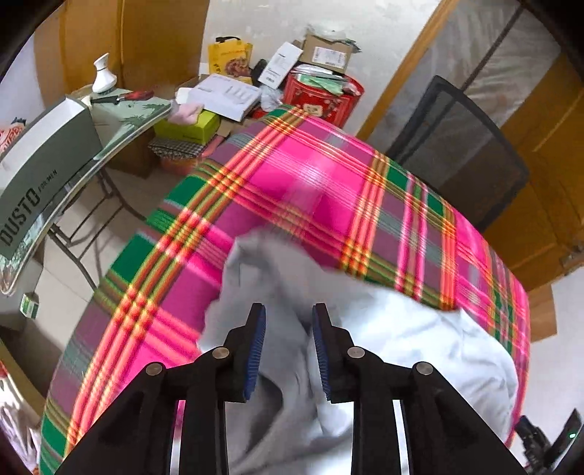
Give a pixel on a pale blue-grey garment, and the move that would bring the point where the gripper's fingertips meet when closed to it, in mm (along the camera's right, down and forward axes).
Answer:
[420, 340], offset (119, 47, 41)

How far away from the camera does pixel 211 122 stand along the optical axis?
0.779 metres

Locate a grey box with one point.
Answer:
(44, 172)

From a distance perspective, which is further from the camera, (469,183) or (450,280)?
(469,183)

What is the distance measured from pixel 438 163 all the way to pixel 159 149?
5.557 feet

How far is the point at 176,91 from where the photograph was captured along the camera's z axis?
0.788 metres

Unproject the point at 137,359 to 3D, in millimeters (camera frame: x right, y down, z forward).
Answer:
(-109, 77, 119)

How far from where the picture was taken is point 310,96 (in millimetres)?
699

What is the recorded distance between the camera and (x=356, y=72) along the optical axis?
750mm

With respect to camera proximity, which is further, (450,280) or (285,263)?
(450,280)

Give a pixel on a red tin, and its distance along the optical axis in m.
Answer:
(321, 99), 0.700 m

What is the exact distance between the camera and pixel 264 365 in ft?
0.395

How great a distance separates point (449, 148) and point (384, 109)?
670mm

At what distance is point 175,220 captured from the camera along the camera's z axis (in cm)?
17.1

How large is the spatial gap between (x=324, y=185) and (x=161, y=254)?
179mm

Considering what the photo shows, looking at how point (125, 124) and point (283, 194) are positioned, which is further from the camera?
point (125, 124)

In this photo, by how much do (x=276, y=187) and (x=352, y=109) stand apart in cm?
82.9

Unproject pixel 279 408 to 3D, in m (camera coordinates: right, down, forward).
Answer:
(-0.008, 0.097, 0.114)

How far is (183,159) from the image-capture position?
0.863 meters

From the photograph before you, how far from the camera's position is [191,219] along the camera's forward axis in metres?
0.175
